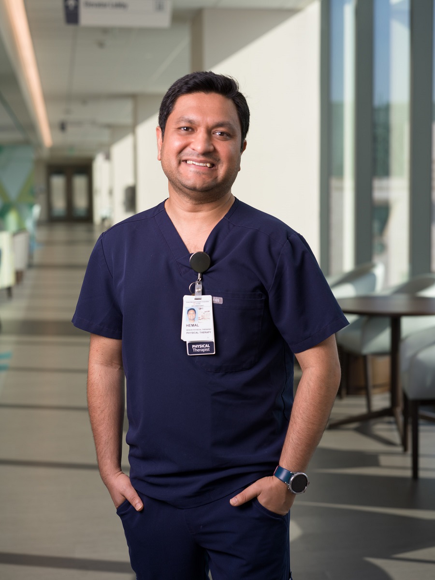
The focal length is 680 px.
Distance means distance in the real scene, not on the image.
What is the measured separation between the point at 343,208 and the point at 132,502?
21.5ft

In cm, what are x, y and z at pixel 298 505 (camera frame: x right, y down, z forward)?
(41, 107, 338)

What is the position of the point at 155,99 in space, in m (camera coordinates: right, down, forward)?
(-1.35, -4.15, 14.75)

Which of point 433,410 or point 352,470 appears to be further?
point 433,410

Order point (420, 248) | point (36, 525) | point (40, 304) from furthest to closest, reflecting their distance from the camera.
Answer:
point (40, 304) → point (420, 248) → point (36, 525)

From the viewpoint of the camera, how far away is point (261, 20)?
7613 millimetres

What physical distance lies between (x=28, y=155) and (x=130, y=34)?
40.2 ft

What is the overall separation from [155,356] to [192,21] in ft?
24.2

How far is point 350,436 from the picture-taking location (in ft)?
14.4

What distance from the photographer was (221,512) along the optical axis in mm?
1422

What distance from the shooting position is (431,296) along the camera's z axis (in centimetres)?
494

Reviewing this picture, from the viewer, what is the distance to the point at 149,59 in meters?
10.8

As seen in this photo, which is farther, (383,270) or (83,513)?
(383,270)

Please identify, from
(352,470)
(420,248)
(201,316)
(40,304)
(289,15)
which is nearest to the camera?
(201,316)

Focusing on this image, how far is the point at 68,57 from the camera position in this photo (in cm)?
1054

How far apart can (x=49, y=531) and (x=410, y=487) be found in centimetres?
184

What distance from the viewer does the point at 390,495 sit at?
3.47m

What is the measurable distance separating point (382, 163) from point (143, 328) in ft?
18.3

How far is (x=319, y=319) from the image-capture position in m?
1.42

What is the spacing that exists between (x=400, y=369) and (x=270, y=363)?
9.70 ft

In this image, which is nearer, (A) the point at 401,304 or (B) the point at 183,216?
(B) the point at 183,216

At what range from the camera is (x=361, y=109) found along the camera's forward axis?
6926mm

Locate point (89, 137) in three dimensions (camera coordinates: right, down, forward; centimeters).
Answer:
(-475, -567, 2519)
